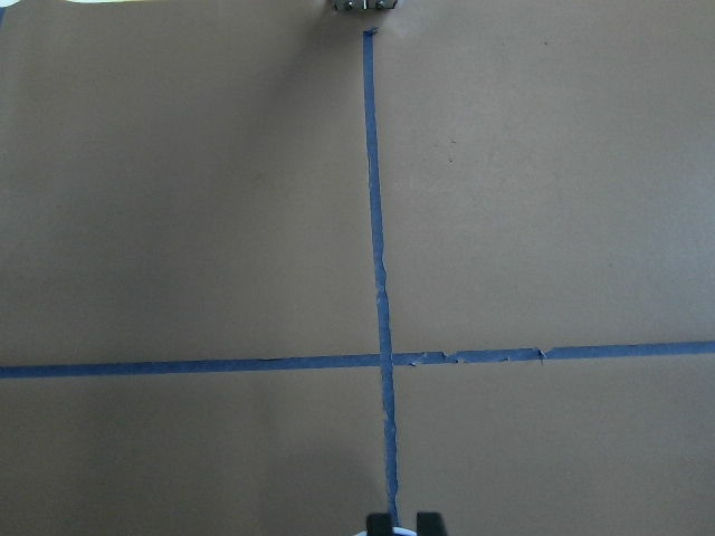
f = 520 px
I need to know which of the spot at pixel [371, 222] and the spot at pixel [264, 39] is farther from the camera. The spot at pixel [264, 39] is the more distant one.
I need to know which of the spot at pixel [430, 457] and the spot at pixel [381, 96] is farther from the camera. The spot at pixel [381, 96] is the more distant one.
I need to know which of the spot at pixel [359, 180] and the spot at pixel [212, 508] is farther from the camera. The spot at pixel [359, 180] is the more distant one.
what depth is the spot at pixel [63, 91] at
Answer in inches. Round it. The spot at pixel [63, 91] sits about 20 inches away.
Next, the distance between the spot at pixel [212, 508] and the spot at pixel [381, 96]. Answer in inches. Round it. About 16 inches, straight-line.
